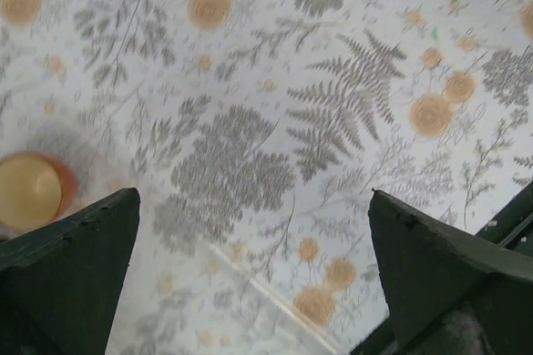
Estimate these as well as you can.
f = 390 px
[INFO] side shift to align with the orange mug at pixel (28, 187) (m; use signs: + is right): -0.182
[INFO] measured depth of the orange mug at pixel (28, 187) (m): 0.314
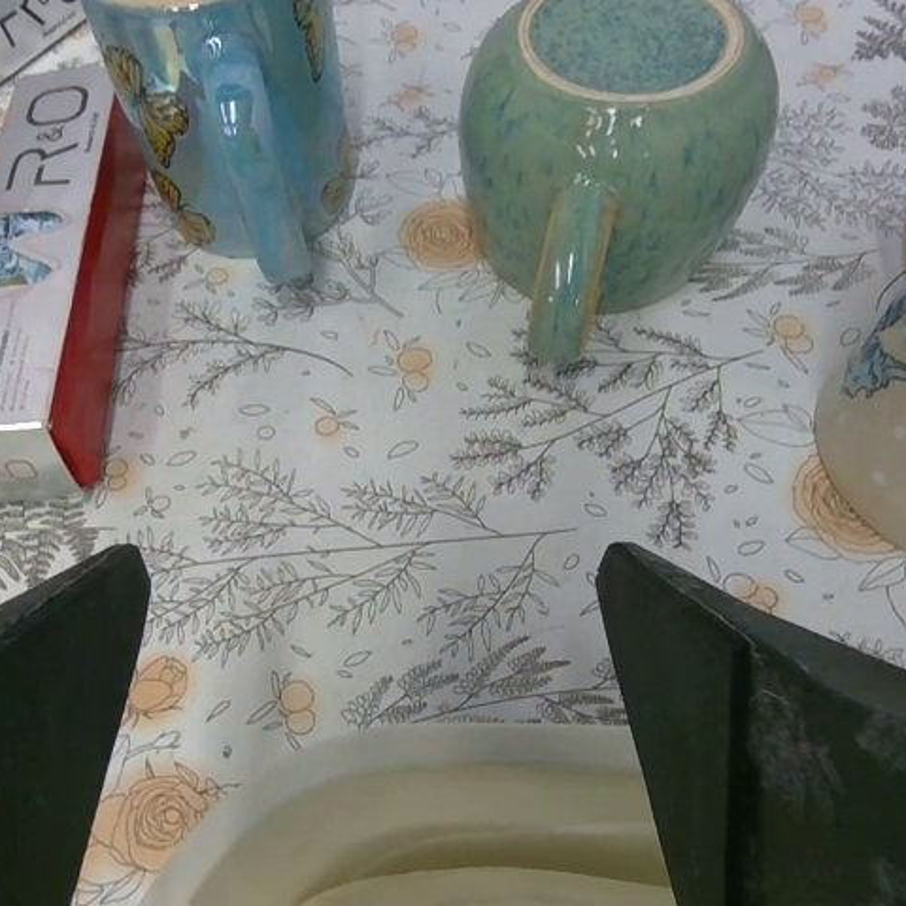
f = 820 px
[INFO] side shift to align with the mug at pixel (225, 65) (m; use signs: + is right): -0.046
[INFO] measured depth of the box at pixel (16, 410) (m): 0.260
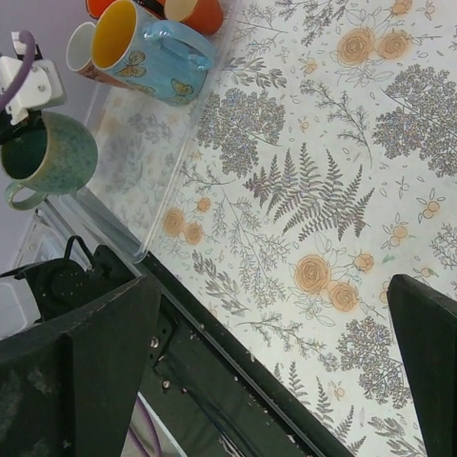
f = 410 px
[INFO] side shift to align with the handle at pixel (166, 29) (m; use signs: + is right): -0.116
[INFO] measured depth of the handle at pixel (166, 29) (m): 0.438
